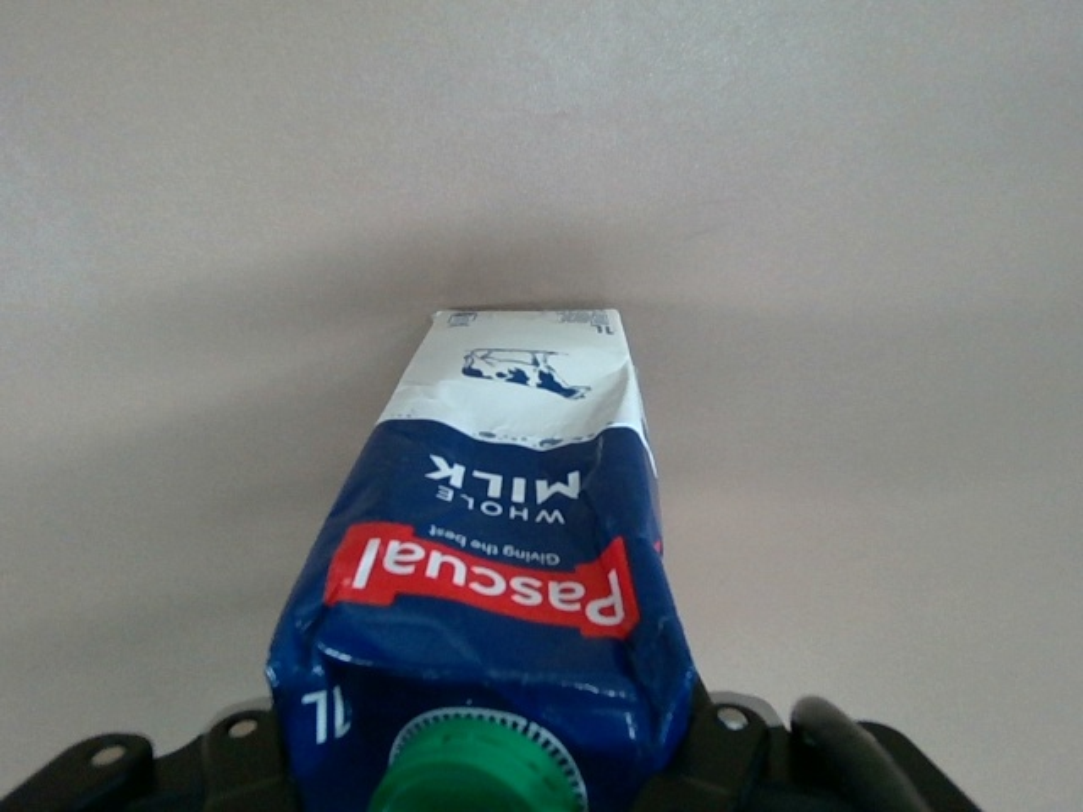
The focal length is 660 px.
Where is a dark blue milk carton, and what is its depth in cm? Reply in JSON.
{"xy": [479, 650], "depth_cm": 10.1}
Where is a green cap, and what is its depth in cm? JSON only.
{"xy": [461, 765], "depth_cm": 9.2}
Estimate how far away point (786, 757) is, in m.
0.11
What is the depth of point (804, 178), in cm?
24.7
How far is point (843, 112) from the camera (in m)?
0.24
